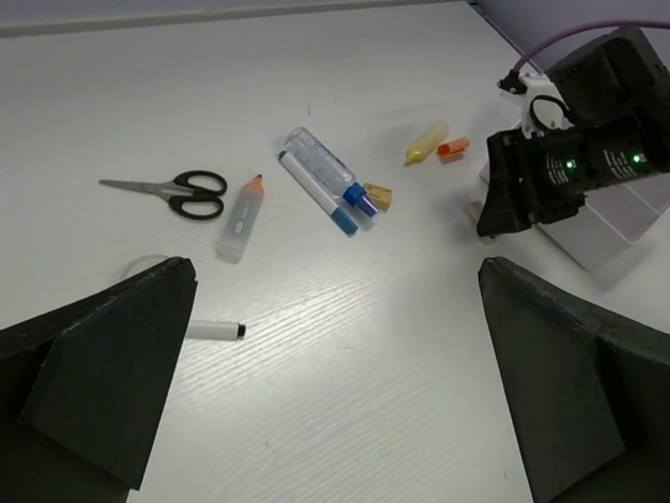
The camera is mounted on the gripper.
In the depth comparison of the yellow tube @ column 427, row 143 and the scissors @ column 179, row 193, the closer one is the scissors.
The marker @ column 308, row 182 is at a depth of 519 millimetres.
From the image, the width of the bottle @ column 303, row 145 is estimated at 32 millimetres.
The z-distance from the camera to the bottle @ column 303, row 145 is 525 millimetres.
Measured along its longest side, the bottle @ column 303, row 145 is about 128 millimetres.
